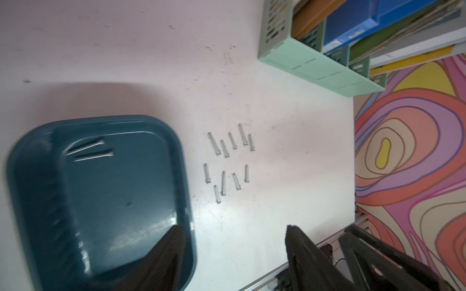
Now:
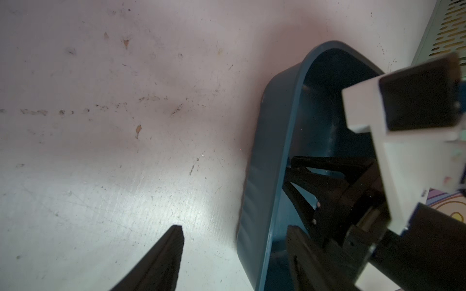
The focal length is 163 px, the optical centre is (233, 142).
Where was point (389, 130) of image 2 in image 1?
moved
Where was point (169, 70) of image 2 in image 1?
out of view
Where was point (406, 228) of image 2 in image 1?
moved
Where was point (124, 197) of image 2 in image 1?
out of view
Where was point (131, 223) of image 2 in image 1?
out of view
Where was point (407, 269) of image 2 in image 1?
moved
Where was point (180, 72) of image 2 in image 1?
out of view
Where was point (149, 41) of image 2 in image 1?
out of view
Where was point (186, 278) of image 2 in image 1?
out of view
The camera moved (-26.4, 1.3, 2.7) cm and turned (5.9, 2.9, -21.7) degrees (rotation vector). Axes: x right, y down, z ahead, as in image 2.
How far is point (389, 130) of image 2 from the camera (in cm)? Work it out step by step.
Same point in image 1: it moved, so can't triangulate
Estimated depth ≈ 9.7 cm
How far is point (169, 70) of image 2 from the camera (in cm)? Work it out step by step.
Same point in image 1: out of view, so can't triangulate
Estimated depth ≈ 13.8 cm
